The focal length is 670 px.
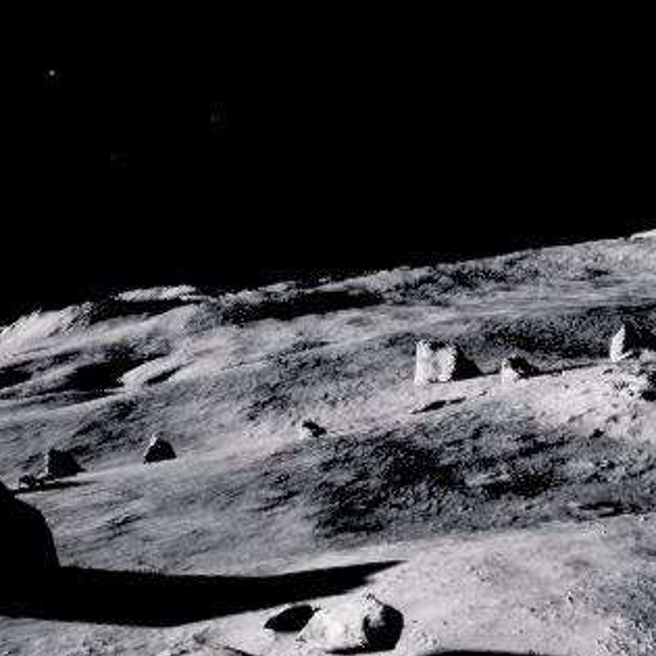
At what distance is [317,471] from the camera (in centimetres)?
2330

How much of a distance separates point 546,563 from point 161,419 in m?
68.6

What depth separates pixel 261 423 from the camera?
6756cm

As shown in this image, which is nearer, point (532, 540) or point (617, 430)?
point (532, 540)

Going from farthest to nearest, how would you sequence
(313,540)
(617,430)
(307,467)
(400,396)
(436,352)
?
(436,352), (400,396), (617,430), (307,467), (313,540)

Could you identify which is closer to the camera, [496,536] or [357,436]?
[496,536]

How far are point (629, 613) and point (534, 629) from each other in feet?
3.45

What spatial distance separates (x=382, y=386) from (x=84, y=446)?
34.0m

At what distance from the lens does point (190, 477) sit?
23.4m

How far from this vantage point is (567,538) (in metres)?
11.5

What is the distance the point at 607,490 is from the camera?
65.7 ft

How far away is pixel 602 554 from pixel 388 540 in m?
5.19

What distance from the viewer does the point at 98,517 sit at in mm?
17902

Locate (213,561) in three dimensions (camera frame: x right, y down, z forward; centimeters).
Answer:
(-231, 463, 1277)

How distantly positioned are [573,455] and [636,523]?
12.4m

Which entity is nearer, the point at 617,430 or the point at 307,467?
the point at 307,467

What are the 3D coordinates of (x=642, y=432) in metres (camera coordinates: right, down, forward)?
(11.32, 4.05, 27.92)

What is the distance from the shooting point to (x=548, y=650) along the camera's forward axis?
6.41 metres

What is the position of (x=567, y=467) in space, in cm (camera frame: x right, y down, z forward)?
(728, 457, 2322)

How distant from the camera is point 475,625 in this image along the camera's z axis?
23.5 feet

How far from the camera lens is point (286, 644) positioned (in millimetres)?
7159

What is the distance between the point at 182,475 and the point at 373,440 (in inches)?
366

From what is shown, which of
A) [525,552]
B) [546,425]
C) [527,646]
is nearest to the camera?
[527,646]
